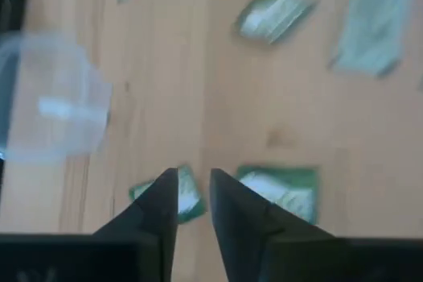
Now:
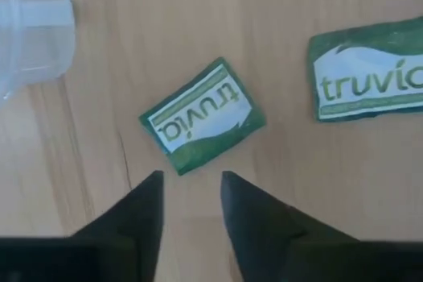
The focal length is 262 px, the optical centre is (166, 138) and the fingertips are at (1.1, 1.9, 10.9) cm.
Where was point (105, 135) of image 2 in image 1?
[104, 197]
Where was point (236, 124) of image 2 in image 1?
[188, 207]
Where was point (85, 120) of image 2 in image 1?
[94, 185]
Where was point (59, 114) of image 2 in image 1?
[80, 179]
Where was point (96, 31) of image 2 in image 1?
[117, 131]
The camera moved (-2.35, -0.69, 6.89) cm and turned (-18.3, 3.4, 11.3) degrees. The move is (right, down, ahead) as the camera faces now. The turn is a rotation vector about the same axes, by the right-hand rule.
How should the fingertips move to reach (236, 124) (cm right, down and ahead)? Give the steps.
Match in image 1: (188, 207)
Lens distortion: small
Corrected for the turn = (188, 207) rotated by (18.3, -3.4, -11.3) degrees = (176, 118)
Parallax in x = 176 - 236 = -60 px
Pixels from centre = 176 - 166 = 10 px
Depth = (focal length · move right - pixels from centre · move ahead) / parallax = (262 · (-2.35) - 10 · 6.89) / (-60) = (-615.7 - 68.9) / (-60) = -684.6 / (-60) = 11.4 cm
Right of the camera = (x - centre x) · depth / focal length = (236 - 166) · 11.4 / 262 = 3.0 cm
Down from the camera = (y - centre y) · depth / focal length = (124 - 138) · 11.4 / 262 = -0.6 cm
From the fingertips = (right, down, depth) - fingertips = (3.0, -0.6, 11.4) - (1.1, 1.9, 10.9) = (1.9, -2.5, 0.5) cm
Would the fingertips close on that exact spot? no
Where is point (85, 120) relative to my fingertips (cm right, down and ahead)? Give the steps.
Match in image 1: (94, 185)
Lens distortion: small
Corrected for the turn = (94, 185) rotated by (18.3, -3.4, -11.3) degrees = (81, 116)
Parallax in x = 81 - 85 = -4 px, too small to triangulate
Depth ≈ 13.8 cm
Right of the camera = (x - centre x) · depth / focal length = (85 - 166) · 13.8 / 262 = -4.3 cm
Down from the camera = (y - centre y) · depth / focal length = (120 - 138) · 13.8 / 262 = -0.9 cm
From the fingertips = (right, down, depth) - fingertips = (-4.3, -0.9, 13.8) - (1.1, 1.9, 10.9) = (-5.4, -2.8, 2.9) cm
Would the fingertips close on that exact spot? no
